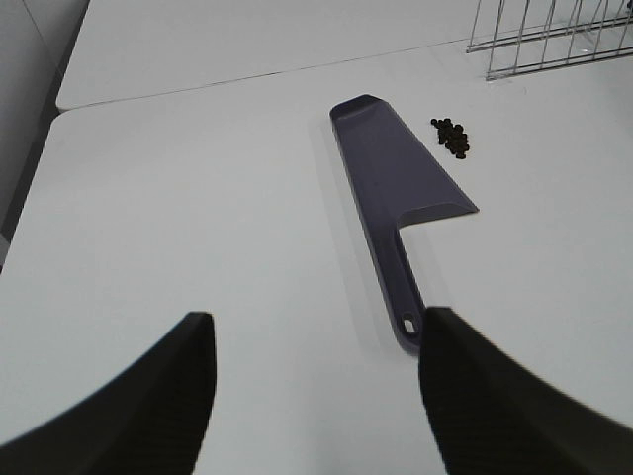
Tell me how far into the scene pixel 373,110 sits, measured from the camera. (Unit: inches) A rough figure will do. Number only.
24
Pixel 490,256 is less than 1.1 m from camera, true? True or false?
true
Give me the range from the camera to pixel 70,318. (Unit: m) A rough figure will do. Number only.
0.44
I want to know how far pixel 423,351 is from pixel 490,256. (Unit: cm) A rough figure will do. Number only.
36
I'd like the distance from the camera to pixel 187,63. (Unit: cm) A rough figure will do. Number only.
72
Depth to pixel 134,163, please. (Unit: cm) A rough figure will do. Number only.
58
